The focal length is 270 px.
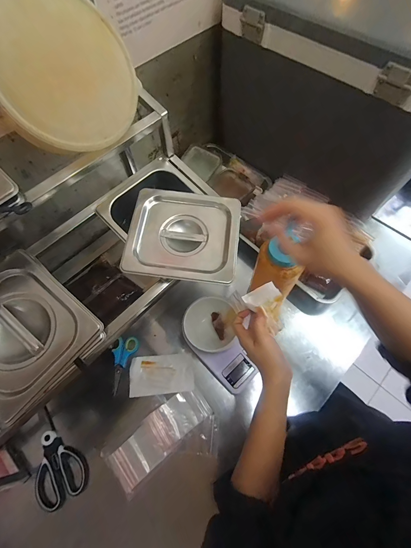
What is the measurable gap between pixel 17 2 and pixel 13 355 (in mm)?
405

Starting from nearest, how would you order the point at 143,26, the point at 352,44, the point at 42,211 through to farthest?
the point at 352,44, the point at 143,26, the point at 42,211

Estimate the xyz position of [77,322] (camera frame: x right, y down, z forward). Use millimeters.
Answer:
(-178, 67, 372)

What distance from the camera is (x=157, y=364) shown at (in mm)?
575

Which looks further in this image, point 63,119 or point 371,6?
point 371,6

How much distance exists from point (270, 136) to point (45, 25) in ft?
2.143

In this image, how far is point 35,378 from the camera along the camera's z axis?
350mm

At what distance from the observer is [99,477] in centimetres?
47.5

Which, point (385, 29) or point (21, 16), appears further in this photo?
point (385, 29)

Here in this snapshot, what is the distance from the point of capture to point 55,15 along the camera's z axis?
0.303m

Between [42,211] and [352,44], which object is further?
[42,211]

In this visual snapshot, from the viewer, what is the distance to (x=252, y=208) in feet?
2.195

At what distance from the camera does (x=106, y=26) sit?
0.327m

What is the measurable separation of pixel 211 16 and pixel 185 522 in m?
0.998

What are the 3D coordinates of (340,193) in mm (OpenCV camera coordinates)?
(407, -243, 812)

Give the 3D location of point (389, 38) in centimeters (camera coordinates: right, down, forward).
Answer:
(35.1, -45.0, 51.2)

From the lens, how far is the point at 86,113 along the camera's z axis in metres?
0.340

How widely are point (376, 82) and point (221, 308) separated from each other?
47.2 cm

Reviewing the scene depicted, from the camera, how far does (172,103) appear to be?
0.635 metres

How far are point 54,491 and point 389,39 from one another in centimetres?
105.3

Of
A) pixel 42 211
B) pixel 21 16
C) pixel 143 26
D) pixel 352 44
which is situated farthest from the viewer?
pixel 42 211

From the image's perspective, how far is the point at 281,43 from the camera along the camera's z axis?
1.664ft

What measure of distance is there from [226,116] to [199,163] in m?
0.200
